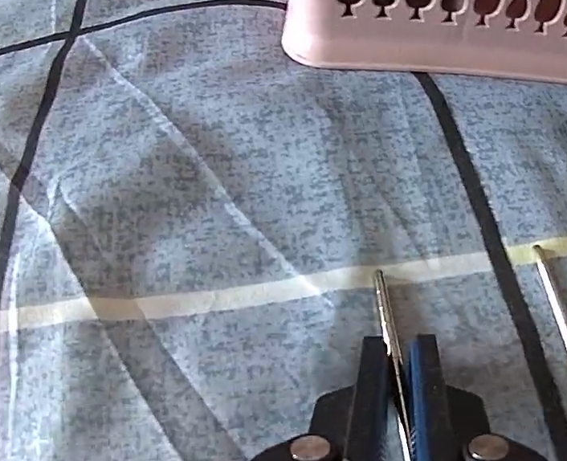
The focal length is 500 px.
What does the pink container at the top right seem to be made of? Plastic
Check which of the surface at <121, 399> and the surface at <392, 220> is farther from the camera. surface at <392, 220>
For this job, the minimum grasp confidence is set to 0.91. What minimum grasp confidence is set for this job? 0.91
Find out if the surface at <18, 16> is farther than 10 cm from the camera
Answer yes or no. yes
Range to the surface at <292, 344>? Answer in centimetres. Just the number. 12.9
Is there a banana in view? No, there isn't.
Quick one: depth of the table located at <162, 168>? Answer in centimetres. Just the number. 16.4
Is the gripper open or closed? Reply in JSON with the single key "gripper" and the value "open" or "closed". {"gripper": "closed"}
